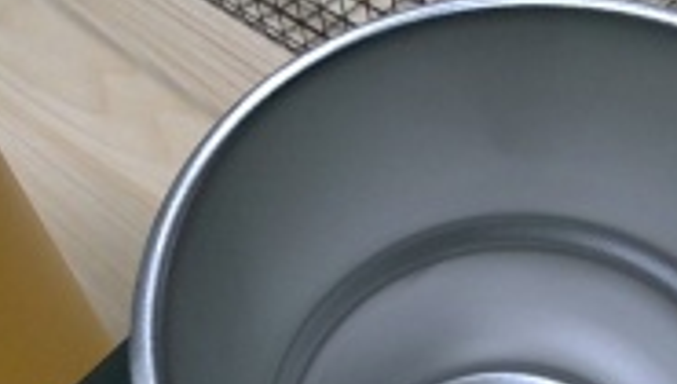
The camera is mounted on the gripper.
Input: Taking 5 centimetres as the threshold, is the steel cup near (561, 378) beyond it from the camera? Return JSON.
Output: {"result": true}
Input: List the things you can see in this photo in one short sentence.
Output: There is a round silver-grey metal container, a dark mesh item, a brownish-yellow surface at the left edge, a bit of something dark at the bottom left, and a pale wood-grain surface.
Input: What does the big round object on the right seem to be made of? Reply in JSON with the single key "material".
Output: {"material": "metal"}
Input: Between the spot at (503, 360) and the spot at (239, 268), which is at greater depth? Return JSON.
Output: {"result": "spot at (503, 360)"}
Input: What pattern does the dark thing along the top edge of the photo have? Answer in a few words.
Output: A criss-cross mesh of triangles
